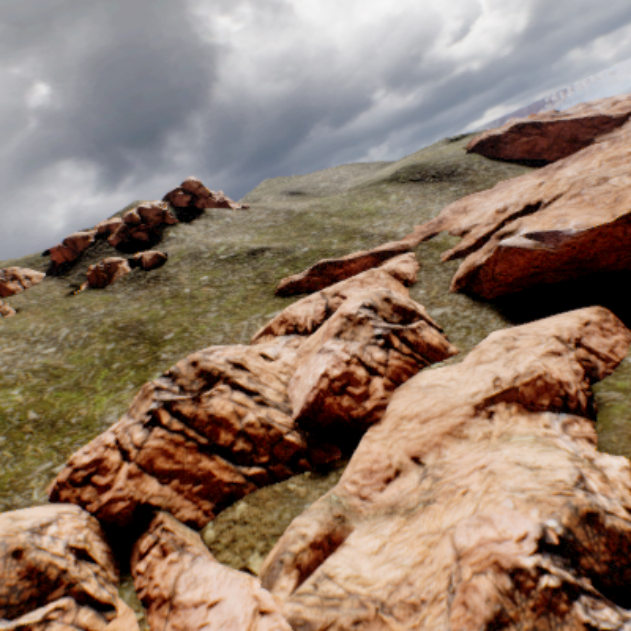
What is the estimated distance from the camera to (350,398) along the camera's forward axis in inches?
1497

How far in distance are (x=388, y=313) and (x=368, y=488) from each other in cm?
1606

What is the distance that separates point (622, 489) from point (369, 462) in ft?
46.1

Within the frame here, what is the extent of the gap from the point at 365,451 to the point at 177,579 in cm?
1303

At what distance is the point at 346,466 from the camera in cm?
3555

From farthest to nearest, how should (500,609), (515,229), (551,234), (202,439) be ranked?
1. (515,229)
2. (551,234)
3. (202,439)
4. (500,609)

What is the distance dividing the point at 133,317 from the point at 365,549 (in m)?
46.5

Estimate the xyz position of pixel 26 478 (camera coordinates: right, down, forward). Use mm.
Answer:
(-22615, 12518, 42106)

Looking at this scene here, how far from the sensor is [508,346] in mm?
37514

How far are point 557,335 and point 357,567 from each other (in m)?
21.9

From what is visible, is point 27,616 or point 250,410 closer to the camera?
point 27,616

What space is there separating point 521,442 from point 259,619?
15808mm

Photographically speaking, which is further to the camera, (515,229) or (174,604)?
(515,229)

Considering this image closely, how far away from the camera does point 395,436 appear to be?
3411 centimetres

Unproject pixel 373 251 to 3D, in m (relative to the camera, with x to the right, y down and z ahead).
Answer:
(7.25, -8.13, 61.97)

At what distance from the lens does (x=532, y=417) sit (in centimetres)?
3193

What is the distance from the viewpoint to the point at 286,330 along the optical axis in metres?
50.8

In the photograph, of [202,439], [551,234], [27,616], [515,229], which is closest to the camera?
[27,616]

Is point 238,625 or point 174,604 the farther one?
point 174,604

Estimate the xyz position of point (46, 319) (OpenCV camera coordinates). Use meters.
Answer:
(-35.79, 0.18, 69.05)

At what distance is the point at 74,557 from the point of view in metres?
30.6

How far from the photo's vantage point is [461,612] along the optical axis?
20535 millimetres

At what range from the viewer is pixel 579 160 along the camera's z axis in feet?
223
